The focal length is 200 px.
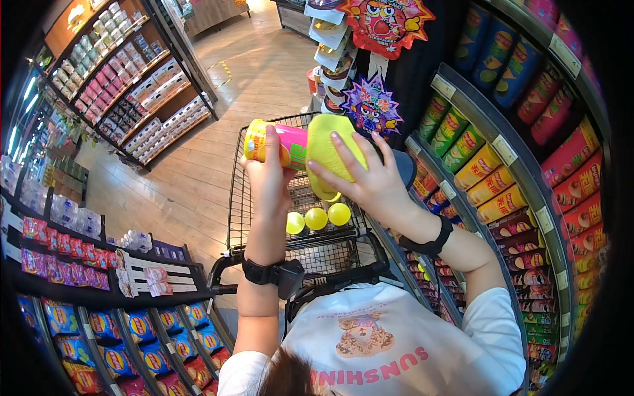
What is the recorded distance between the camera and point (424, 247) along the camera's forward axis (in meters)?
0.291

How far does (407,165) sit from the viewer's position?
29.4 cm

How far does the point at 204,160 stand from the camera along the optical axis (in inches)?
70.89

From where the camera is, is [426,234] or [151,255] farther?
[151,255]

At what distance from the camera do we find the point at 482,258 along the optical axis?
234 mm

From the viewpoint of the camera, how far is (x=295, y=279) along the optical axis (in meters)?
0.271

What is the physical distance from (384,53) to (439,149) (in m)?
0.353

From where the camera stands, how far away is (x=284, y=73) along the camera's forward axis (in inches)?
81.81

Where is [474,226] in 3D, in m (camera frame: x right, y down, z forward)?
(0.527, 0.120, 0.469)

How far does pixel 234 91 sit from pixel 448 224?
2.489m

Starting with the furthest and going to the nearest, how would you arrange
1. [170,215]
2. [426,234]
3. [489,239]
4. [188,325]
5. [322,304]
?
[170,215], [188,325], [489,239], [322,304], [426,234]

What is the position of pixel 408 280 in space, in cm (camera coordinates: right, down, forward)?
(67.1, 61.0, 111.5)

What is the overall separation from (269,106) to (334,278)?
1.882m

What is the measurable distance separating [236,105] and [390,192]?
2.142 m

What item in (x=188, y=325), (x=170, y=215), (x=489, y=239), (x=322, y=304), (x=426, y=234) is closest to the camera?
(x=426, y=234)

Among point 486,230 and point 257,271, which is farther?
point 486,230

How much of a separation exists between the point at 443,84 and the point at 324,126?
34.0 centimetres

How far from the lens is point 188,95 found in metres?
1.851

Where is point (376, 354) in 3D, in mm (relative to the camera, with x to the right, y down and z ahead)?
(86, 206, 177)

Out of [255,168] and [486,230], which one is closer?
[255,168]

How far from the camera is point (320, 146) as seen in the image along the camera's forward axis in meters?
0.280

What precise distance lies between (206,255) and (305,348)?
1.558 metres

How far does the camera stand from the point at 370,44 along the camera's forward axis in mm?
345
